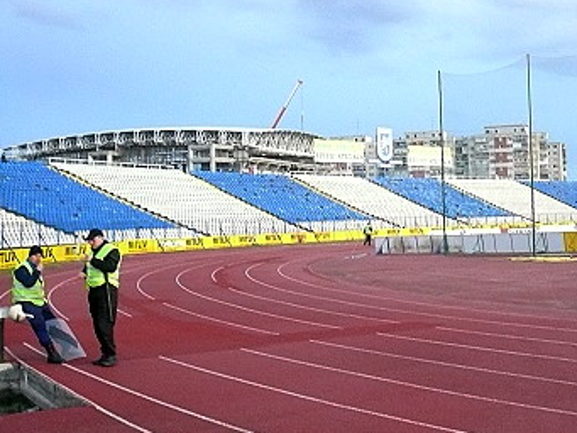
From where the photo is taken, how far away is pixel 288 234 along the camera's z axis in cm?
5553

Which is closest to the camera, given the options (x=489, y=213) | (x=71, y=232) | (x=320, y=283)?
(x=320, y=283)

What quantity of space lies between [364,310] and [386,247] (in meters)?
25.8

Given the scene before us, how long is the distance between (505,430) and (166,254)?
123 feet

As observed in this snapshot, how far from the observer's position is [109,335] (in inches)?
407

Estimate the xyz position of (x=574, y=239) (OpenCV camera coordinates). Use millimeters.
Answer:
(13203, 1080, 36191)

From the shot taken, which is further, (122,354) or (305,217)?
(305,217)

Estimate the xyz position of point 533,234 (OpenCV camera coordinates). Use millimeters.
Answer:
(10739, 797, 34439)

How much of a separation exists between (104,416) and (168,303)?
11441 millimetres

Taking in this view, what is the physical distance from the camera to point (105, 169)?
58130 mm

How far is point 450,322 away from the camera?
564 inches

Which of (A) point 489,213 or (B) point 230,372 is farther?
(A) point 489,213

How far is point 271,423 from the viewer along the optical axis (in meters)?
7.37

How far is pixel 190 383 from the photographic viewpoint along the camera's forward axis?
9.35 m

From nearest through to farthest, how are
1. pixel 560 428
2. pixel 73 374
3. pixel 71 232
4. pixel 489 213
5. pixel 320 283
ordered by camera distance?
pixel 560 428
pixel 73 374
pixel 320 283
pixel 71 232
pixel 489 213

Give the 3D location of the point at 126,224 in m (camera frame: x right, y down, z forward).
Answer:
(-9.34, 0.41, 47.49)

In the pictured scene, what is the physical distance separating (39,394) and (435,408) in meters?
4.43

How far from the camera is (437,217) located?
6605cm

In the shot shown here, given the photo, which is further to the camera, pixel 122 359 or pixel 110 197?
pixel 110 197

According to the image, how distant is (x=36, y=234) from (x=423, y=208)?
126ft

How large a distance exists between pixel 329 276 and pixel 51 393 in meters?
18.2

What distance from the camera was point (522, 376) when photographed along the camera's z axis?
915cm

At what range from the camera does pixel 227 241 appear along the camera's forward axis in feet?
169
